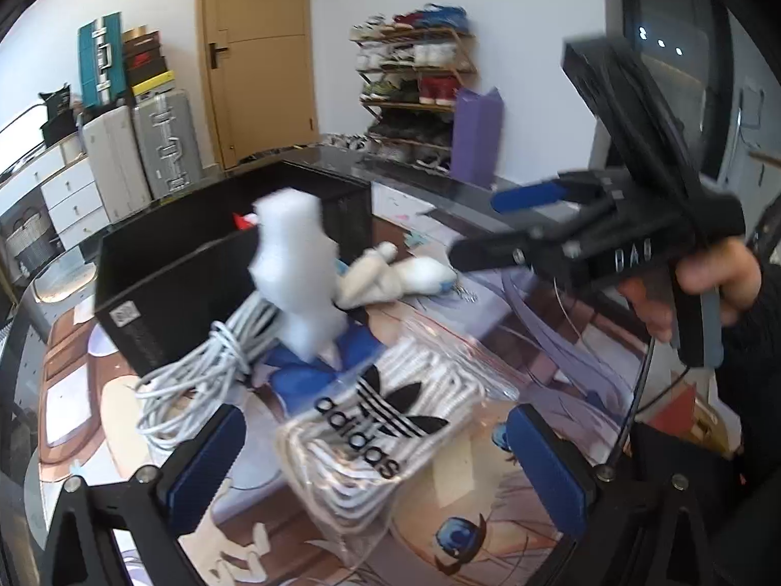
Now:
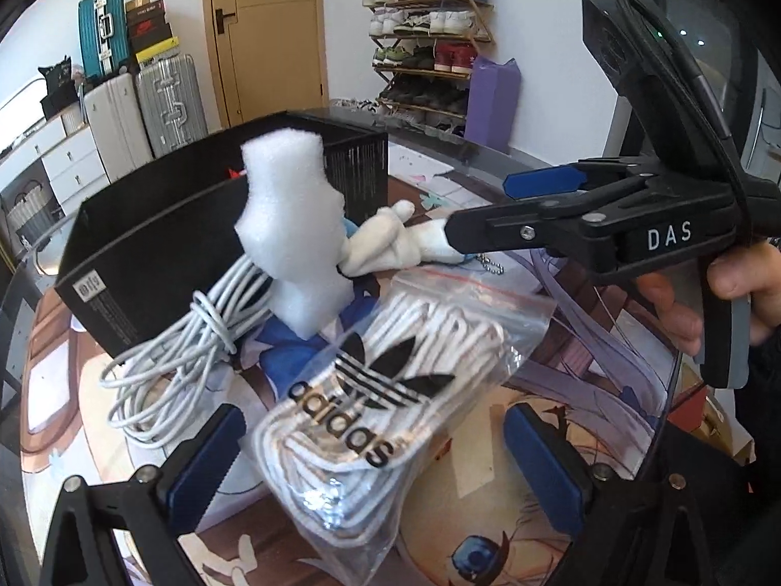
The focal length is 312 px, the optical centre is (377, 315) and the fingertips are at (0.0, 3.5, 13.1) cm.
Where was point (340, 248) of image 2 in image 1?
[334, 285]
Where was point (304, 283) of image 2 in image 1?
[306, 315]
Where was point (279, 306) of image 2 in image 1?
[285, 335]
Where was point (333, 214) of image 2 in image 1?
[330, 258]
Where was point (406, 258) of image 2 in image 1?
[390, 292]
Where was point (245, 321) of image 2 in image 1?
[256, 347]
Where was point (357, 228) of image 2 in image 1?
[347, 267]
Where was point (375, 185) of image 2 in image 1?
[362, 228]
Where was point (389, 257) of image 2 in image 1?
[376, 291]
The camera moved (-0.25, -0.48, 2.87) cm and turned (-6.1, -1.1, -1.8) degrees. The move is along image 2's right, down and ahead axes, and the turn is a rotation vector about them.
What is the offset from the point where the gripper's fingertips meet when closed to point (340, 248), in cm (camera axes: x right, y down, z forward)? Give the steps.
Same point in image 1: (334, 285)
Lens distortion: small
With the camera's turn undone = (334, 285) rotated by (6.1, 1.1, 1.8) degrees = (341, 250)
Shift in y = 250 - 248 = 2 px, too small to triangulate
Estimated depth ≈ 12.9 cm
Right of the camera = (x - centre x) * depth / focal length = (340 - 377) * 12.9 / 312 = -1.5 cm
Down from the camera = (y - centre y) * depth / focal length = (248 - 315) * 12.9 / 312 = -2.8 cm
Offset = (right, down, depth) - fingertips = (-1.5, -2.8, 12.9) - (0.0, 3.5, 13.1) = (-1.5, -6.3, -0.2) cm
Would closing now pinch that exact spot? no
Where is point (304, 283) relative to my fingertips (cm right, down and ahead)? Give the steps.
Same point in image 1: (306, 315)
Lens distortion: small
With the camera's turn undone = (306, 315) rotated by (6.1, 1.1, 1.8) degrees = (312, 280)
Shift in x = 312 - 304 = 8 px, too small to triangulate
Estimated depth ≈ 12.2 cm
Right of the camera = (x - centre x) * depth / focal length = (304 - 377) * 12.2 / 312 = -2.9 cm
Down from the camera = (y - centre y) * depth / focal length = (283 - 315) * 12.2 / 312 = -1.3 cm
Offset = (right, down, depth) - fingertips = (-2.9, -1.3, 12.2) - (0.0, 3.5, 13.1) = (-2.9, -4.8, -0.9) cm
Would closing now pinch that exact spot? no
